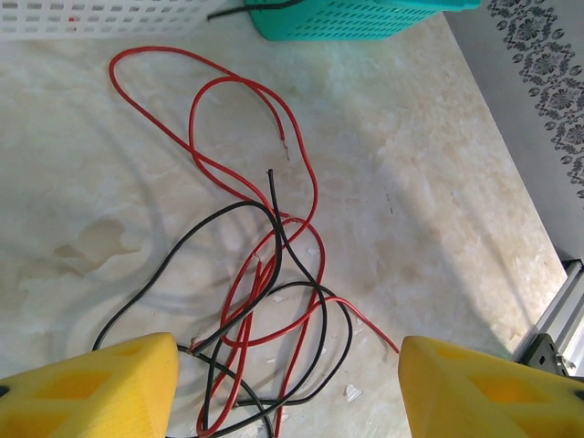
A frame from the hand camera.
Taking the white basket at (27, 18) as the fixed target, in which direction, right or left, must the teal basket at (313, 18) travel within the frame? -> left
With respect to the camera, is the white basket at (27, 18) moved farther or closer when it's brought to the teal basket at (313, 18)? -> farther
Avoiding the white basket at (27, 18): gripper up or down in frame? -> down
